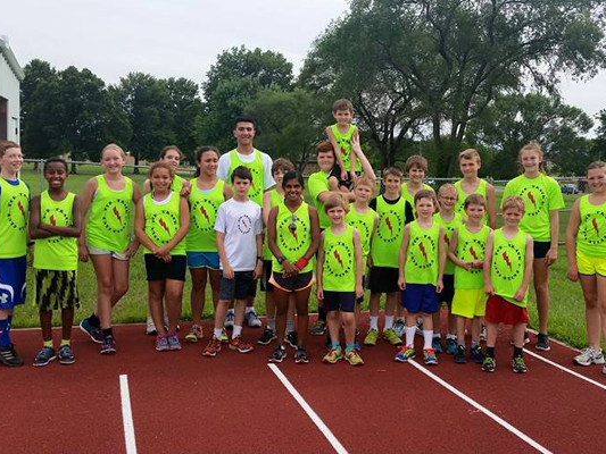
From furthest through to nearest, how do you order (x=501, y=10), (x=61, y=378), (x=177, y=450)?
(x=501, y=10) > (x=61, y=378) > (x=177, y=450)

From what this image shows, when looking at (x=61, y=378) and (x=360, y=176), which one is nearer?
(x=61, y=378)

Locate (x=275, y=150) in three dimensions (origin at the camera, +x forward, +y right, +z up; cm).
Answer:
(4472, -212, 596)

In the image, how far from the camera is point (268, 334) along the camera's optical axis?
242 inches

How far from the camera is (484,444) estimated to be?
12.6 feet

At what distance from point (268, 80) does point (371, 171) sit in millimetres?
70018

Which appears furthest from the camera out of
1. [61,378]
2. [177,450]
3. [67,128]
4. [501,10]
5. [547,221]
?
[67,128]

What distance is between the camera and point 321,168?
6146mm

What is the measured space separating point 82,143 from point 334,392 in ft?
206

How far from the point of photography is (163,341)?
18.9ft

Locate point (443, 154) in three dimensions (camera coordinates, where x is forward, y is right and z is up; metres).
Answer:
(30.02, 7.38, 3.78)

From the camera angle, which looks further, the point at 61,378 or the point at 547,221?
the point at 547,221

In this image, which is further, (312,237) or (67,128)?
(67,128)

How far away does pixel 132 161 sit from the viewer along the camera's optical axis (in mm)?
70504

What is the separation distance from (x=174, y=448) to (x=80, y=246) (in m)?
2.55

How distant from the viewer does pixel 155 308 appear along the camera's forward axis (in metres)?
5.75

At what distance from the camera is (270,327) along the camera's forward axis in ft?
20.5

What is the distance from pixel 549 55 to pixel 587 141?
40247 mm

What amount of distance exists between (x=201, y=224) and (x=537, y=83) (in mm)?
26855

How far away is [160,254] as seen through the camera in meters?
5.51

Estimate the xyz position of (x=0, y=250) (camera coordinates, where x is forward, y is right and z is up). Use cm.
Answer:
(514, -268, -21)

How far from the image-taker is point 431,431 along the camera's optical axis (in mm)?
4026

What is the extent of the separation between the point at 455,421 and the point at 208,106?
6578cm
